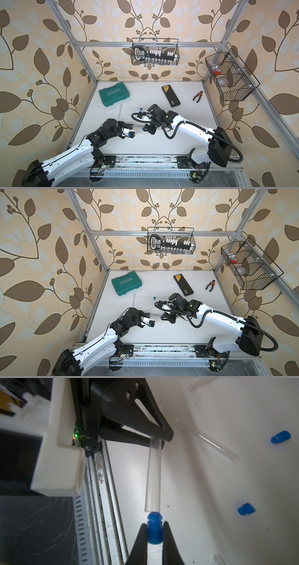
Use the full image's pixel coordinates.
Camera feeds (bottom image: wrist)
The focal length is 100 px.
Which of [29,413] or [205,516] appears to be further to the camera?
[205,516]

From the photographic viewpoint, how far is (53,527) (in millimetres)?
293

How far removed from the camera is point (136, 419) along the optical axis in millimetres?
101

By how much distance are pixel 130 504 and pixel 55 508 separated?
0.242 m

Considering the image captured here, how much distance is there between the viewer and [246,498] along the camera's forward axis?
0.195 meters

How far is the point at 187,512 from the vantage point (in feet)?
0.704

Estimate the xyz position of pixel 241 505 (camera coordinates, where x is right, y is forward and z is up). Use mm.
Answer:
(167, 195, -62)

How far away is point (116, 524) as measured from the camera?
0.246 metres

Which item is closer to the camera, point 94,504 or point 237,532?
point 237,532

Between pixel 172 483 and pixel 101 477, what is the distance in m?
0.187

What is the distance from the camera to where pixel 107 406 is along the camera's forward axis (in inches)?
3.49

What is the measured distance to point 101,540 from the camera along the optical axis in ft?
0.826

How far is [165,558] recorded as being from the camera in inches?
2.47

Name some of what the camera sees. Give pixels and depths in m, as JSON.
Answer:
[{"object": "blue stopper", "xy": [154, 534], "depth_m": 0.084}]

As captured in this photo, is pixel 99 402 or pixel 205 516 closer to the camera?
pixel 99 402

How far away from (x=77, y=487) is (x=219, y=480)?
0.764ft

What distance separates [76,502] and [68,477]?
0.285m

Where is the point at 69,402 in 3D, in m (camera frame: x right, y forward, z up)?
(-0.066, 0.084, 0.050)
